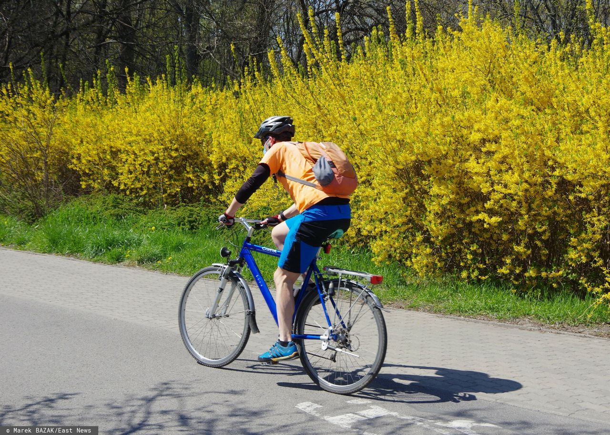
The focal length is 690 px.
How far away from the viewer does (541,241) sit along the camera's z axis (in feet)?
24.1

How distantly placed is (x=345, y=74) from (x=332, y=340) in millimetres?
6015

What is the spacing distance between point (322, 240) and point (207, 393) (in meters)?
1.35

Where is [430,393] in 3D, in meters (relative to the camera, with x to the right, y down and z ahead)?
(0.89, 1.25, 4.86)

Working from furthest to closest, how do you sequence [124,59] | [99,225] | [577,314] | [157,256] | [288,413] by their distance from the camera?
1. [124,59]
2. [99,225]
3. [157,256]
4. [577,314]
5. [288,413]

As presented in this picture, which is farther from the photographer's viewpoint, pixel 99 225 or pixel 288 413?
pixel 99 225

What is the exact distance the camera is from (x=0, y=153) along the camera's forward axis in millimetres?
15188

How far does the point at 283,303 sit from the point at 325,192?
0.87 m

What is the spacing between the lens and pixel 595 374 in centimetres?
520

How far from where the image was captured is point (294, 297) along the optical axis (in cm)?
498

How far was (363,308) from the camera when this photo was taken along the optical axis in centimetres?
472

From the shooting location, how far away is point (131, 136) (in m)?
13.8

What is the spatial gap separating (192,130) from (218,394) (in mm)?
8982

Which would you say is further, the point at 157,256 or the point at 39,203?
the point at 39,203

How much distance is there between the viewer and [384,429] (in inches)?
164

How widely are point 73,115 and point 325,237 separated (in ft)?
41.6

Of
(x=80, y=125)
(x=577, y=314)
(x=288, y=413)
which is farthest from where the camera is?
(x=80, y=125)

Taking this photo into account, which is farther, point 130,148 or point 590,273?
point 130,148

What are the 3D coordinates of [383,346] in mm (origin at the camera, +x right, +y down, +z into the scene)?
(523, 862, 4582)

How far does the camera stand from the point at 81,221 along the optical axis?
13750 mm

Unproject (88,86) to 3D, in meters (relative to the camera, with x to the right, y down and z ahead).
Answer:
(-5.32, -3.22, 16.84)

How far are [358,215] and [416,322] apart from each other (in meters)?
2.37

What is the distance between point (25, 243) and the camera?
1321 cm
